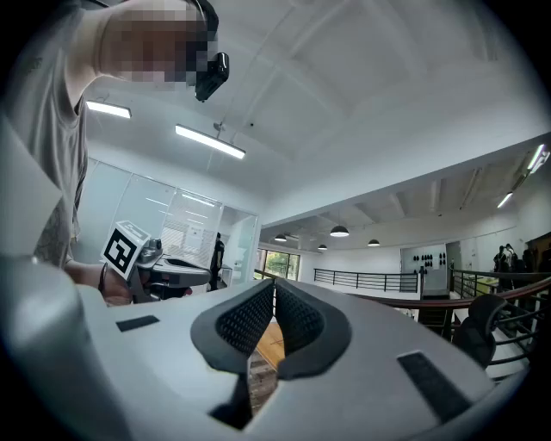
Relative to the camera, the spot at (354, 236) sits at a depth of 20.3 ft.
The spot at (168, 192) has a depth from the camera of 7.4 ft.
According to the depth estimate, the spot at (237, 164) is 10.4 ft from the camera.
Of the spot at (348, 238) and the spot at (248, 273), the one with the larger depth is the spot at (348, 238).
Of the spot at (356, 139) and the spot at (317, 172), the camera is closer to the spot at (356, 139).
